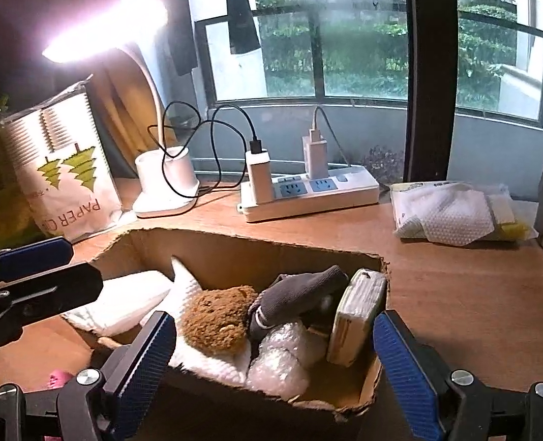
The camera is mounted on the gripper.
Input: Could you estimate how far pixel [130, 216] is from the camera? No need to be exact. Tell me briefly.
Output: 46 centimeters.
Input: Which is closer to the camera if you compare pixel [195, 291] and pixel [309, 222]? Tell me briefly.
Output: The nearer one is pixel [195, 291].
Input: How far away from the viewer does pixel [152, 40] sit? No need to be exact. Tell me briefly.
Output: Estimated at 41 centimeters.
Input: Can you tell how far pixel [339, 170] is from the camera? No need to be exact. Tell me briefly.
Output: About 46 centimeters from the camera.
